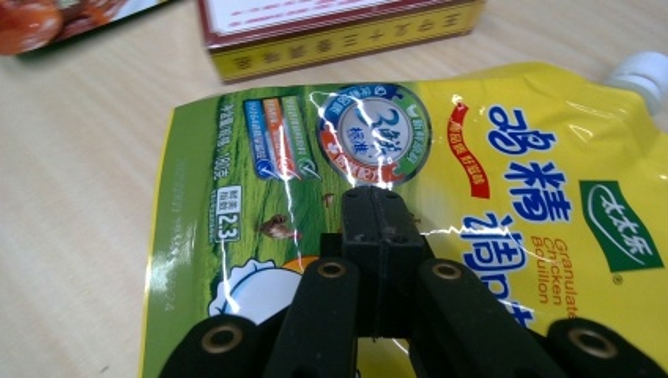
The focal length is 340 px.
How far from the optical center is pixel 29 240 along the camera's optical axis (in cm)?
13.1

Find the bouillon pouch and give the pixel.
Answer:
[378,180]

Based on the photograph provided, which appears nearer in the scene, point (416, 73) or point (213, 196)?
point (213, 196)

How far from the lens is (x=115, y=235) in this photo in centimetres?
13.1

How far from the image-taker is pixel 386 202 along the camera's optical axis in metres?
0.093

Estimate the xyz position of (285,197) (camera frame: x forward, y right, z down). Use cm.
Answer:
(12.6, -1.7, 0.3)

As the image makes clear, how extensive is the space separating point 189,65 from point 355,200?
11.4 centimetres

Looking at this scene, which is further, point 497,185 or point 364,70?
point 364,70

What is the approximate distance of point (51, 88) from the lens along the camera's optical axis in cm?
15.4

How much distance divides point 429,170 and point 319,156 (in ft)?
0.138

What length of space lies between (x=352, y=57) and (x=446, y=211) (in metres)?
0.085

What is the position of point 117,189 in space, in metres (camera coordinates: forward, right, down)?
(0.138, -0.087, 0.000)

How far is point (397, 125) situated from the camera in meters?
0.133

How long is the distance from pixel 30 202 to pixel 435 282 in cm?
15.8

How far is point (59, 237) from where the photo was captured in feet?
0.431

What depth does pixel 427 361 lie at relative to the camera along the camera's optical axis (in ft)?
0.224

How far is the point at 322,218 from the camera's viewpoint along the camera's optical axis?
0.361 feet
